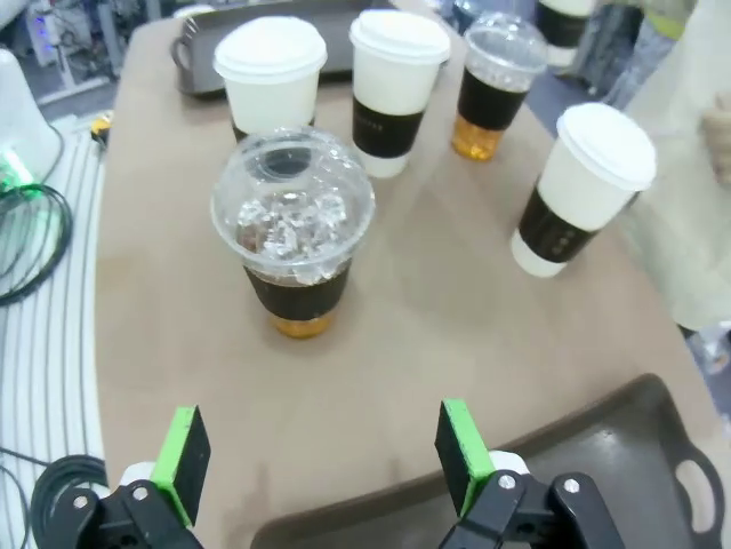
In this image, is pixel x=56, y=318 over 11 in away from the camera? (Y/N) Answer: Y.
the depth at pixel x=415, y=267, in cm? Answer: 38.6
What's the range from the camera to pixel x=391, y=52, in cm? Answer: 29.8
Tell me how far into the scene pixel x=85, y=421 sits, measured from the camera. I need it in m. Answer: 0.401
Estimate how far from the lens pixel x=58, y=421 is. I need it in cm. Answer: 39.3
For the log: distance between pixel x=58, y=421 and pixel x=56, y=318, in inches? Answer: 5.8
